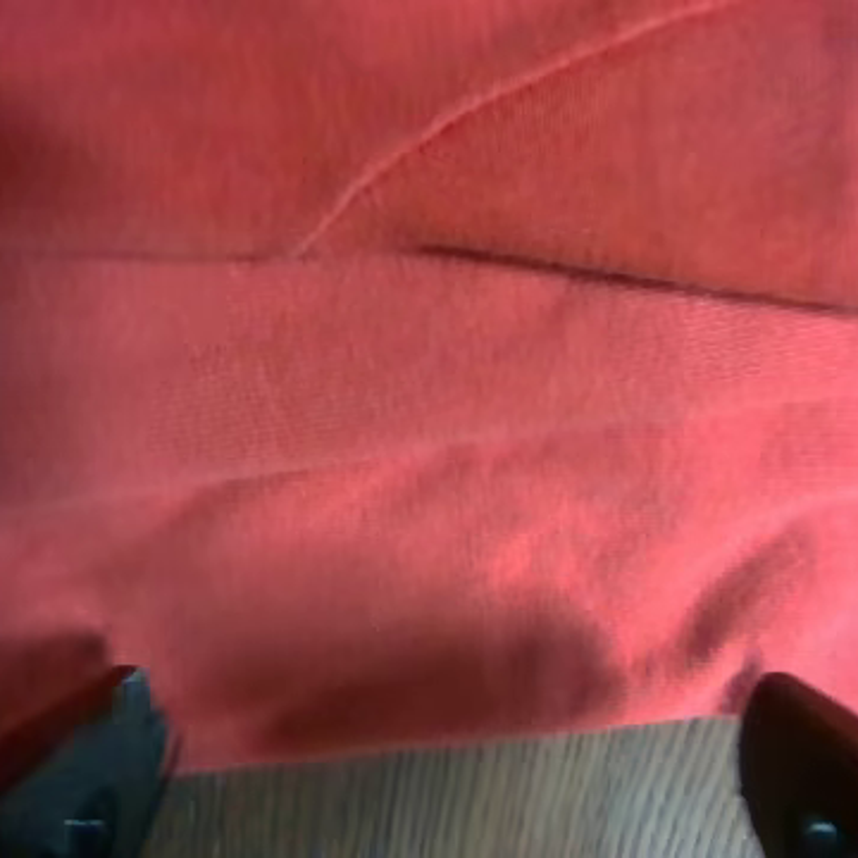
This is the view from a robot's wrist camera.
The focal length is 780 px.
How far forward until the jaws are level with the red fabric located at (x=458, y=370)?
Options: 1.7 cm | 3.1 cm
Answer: 1.7 cm
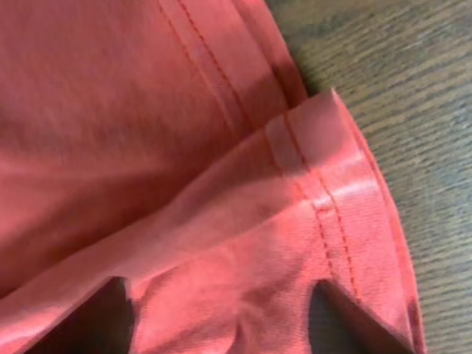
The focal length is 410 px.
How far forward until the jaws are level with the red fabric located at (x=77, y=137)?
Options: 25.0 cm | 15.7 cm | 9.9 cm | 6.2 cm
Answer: 6.2 cm
